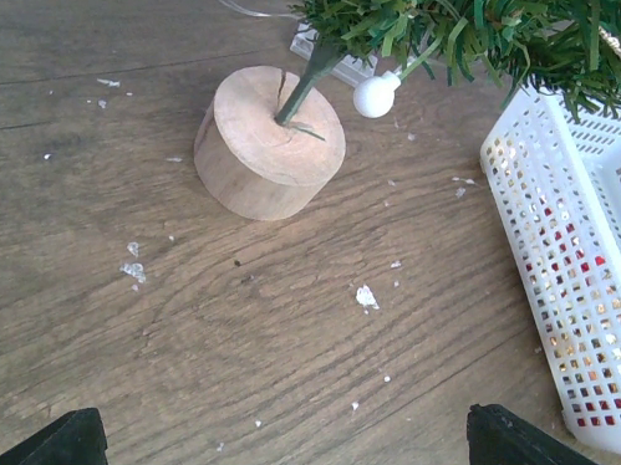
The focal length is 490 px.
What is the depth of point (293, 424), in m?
0.296
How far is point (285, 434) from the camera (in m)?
0.291
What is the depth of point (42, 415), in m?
0.243
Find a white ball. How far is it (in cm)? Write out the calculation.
Pixel: (376, 95)
Edges: (355, 107), (399, 85)
Size in the image = sqrt((399 - 355)^2 + (107 - 85)^2) = 49 px
Real size ≈ 1.8 cm
Distance from the camera = focal length * real size / size in the image = 490 * 1.8 / 49 = 18.0 cm
